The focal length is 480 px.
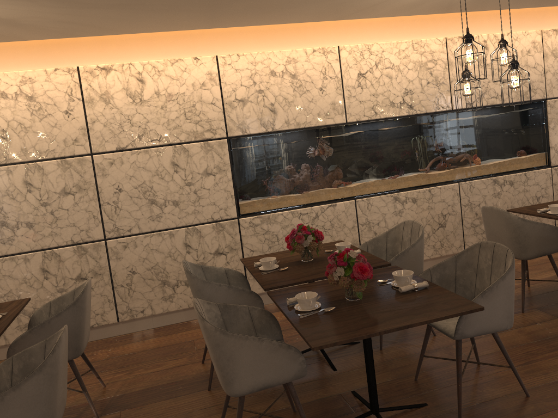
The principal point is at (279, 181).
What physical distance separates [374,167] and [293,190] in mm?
919

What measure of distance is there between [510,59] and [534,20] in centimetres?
250

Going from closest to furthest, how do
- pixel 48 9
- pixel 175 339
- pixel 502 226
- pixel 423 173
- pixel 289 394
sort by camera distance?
pixel 289 394 → pixel 48 9 → pixel 502 226 → pixel 175 339 → pixel 423 173

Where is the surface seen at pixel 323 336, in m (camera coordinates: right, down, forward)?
(0.21, 0.73, 2.26)

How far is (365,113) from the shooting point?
500 centimetres

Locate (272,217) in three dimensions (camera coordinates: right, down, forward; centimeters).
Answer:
(-6, 37, 482)

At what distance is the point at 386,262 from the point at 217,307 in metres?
1.25

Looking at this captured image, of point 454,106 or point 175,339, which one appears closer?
point 175,339

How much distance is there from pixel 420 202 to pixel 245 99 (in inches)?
86.1

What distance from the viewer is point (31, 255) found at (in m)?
4.28

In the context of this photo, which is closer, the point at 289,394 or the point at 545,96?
the point at 289,394

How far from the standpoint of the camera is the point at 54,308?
11.3ft

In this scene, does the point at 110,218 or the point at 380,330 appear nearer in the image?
the point at 380,330

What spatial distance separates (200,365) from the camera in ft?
12.2

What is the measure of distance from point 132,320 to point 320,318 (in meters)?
2.69

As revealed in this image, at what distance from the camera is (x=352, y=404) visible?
2940 mm

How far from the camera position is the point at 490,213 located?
4.09 m

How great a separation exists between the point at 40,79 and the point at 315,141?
2.60 meters

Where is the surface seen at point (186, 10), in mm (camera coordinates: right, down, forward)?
(-673, -1235, 3494)

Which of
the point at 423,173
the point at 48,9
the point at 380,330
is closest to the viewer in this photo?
the point at 380,330

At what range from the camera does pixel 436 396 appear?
2.91 meters

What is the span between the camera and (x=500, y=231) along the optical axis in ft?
13.3

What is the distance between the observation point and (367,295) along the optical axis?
2732 millimetres
